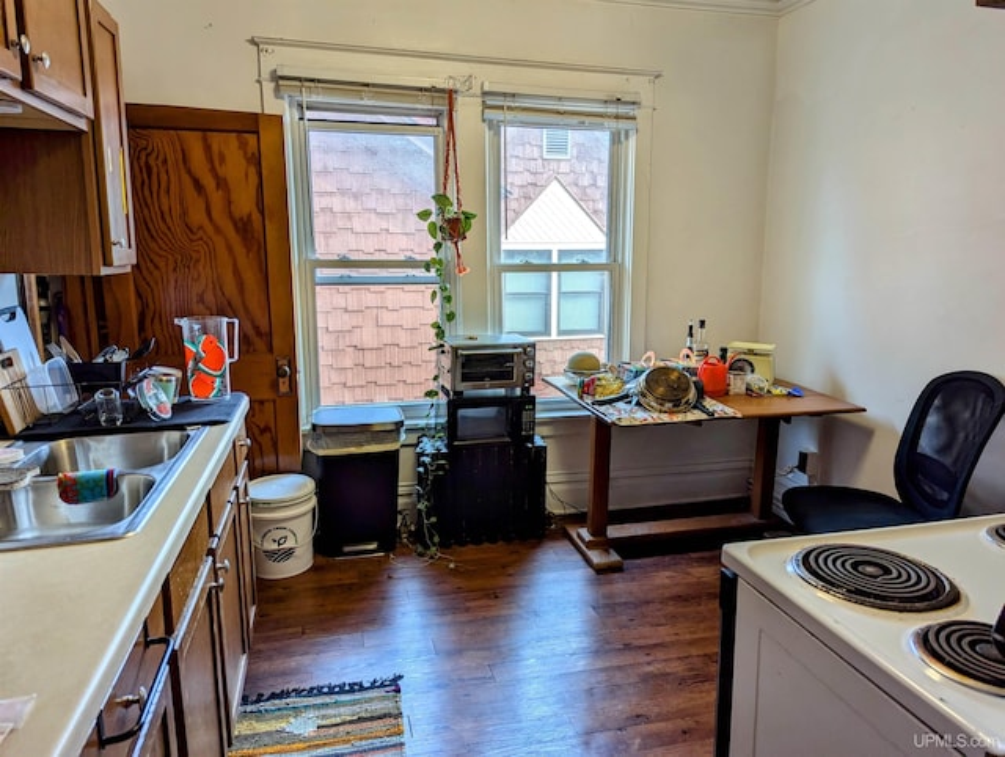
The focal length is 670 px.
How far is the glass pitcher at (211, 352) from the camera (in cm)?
236.3
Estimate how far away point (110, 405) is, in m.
2.002
